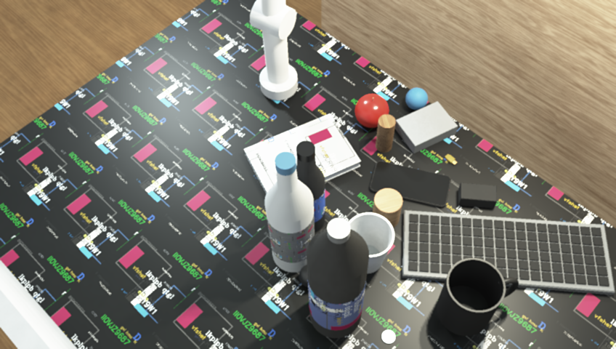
How far into the scene is pixel (473, 217), counting from the camera? Tell me briefly. Around 1.20 metres.
Seen from the camera, which is farther off, the bottle at (336, 278) or the mug at (473, 294)? Tell me briefly. I'd go with the mug.
How far away from the viewer does the box at (426, 127) sit? Tell me briefly. 1.29 metres.
Quick one: depth of pixel (505, 142)? Tell me briefly. I'd say 1.74 metres.
What's the z-distance of pixel (61, 202) from the camera? Tell me briefly. About 1.25 metres from the camera.
how far the box at (426, 127) from pixel (473, 217)
Tell me briefly. I'd say 0.20 metres.
How much further away from here is pixel (411, 102) than pixel (604, 302)? Tell me briefly. By about 0.20 metres.
